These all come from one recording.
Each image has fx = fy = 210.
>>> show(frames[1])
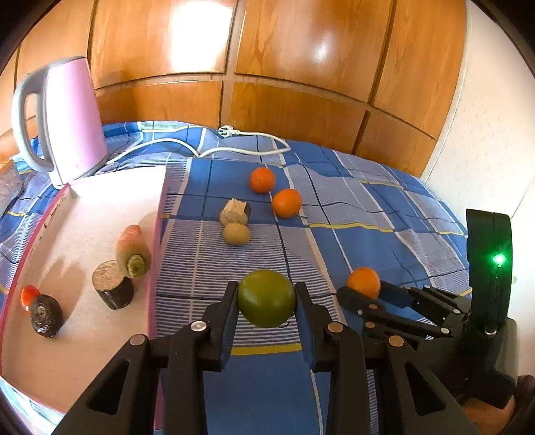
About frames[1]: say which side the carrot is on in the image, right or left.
left
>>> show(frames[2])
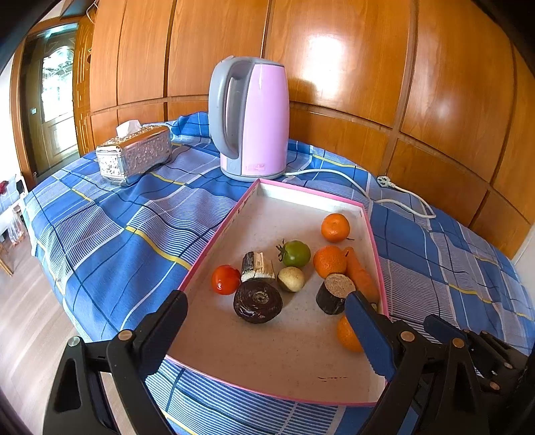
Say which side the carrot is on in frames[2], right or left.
right
